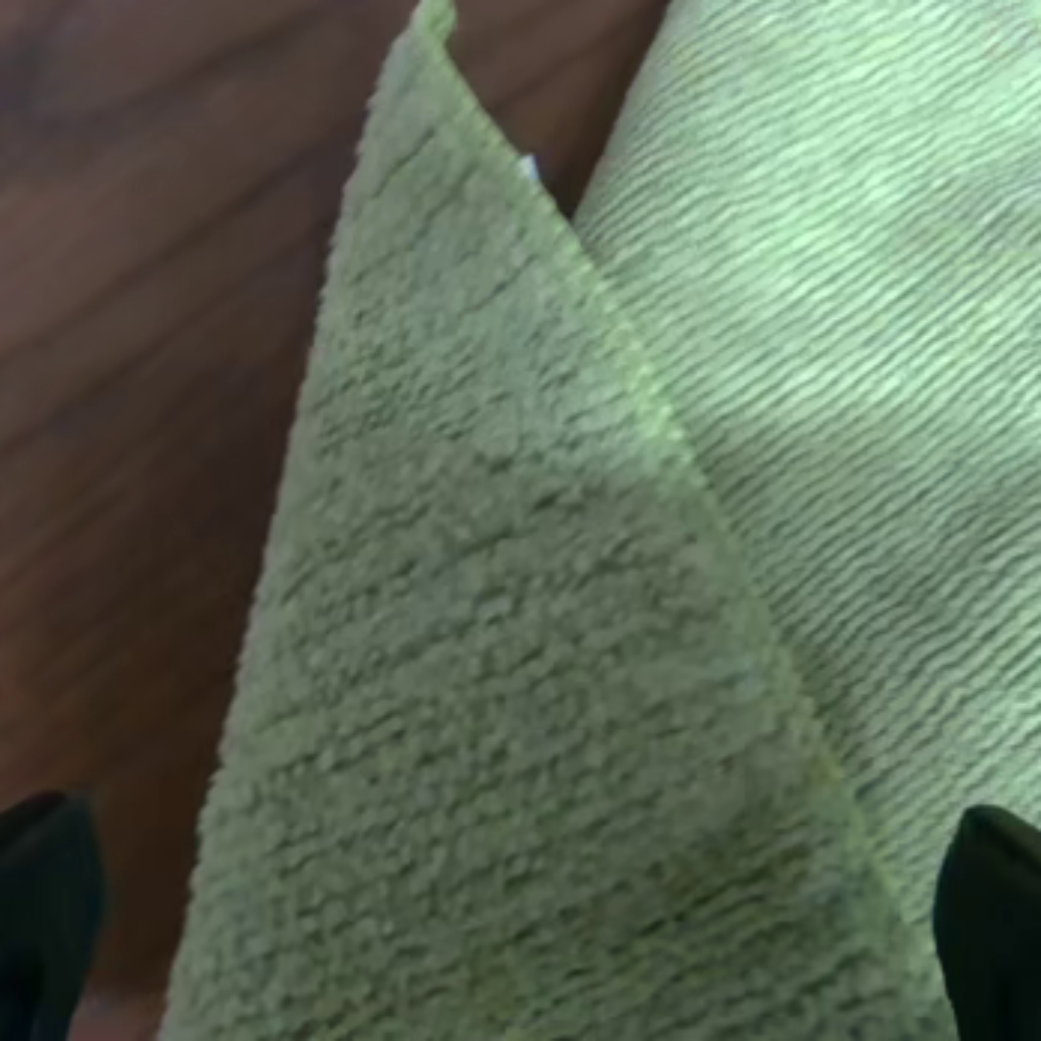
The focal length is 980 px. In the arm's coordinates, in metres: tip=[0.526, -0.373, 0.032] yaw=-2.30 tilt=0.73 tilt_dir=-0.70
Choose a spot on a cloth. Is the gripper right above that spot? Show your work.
Cloth: at (860, 501)
Where the gripper would land: (506, 844)
Offset right in the picture ≈ 0.043 m
Offset up in the picture ≈ 0.040 m
Picture right, in the arm's axes = (cos(yaw), sin(yaw)) = (cos(-2.30), sin(-2.30)) = (-0.666, -0.746)
Picture up, in the arm's axes = (-sin(yaw), cos(yaw)) = (0.746, -0.666)
Move = offset right × picture right + offset up × picture up = 0.043 × (-0.666, -0.746) + 0.040 × (0.746, -0.666) = (0.001, -0.059) m
Target = tip + move = (0.526, -0.373) + (0.001, -0.059) = (0.527, -0.432) m
Distance to move = √(0.001² + (-0.059)²) = 0.059 m
Lined up (within 0.02 m)? 0.059 ≥ 0.02, so no
